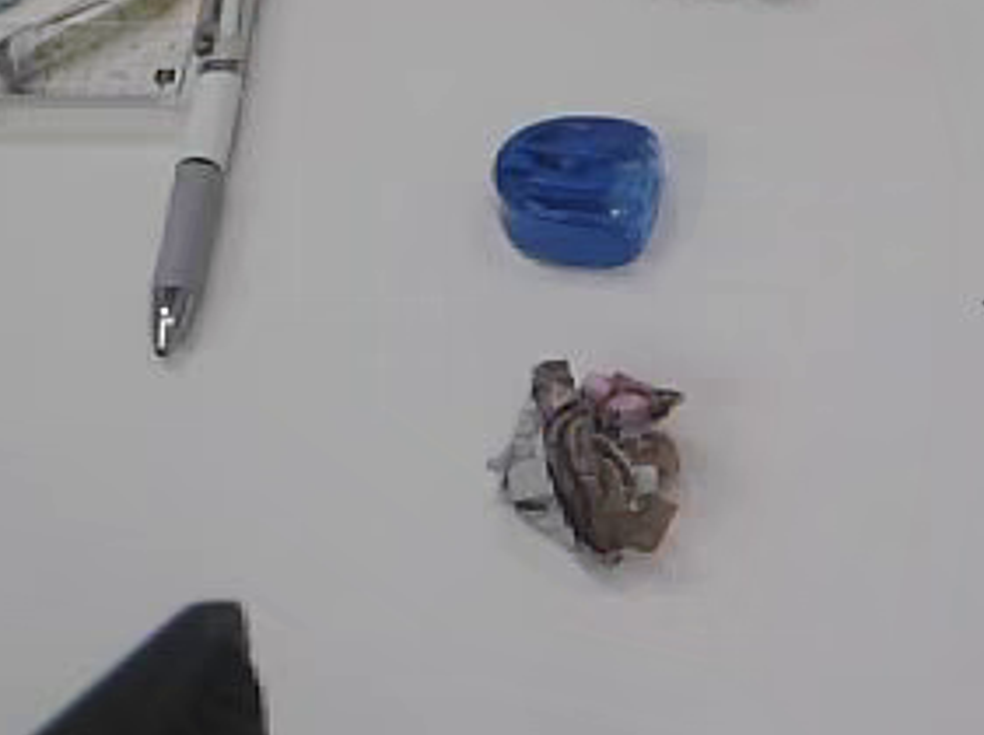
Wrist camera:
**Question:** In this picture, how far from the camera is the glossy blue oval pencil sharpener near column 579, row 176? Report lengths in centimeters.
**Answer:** 42.1

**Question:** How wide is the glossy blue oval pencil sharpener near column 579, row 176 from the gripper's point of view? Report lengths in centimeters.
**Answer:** 3.9

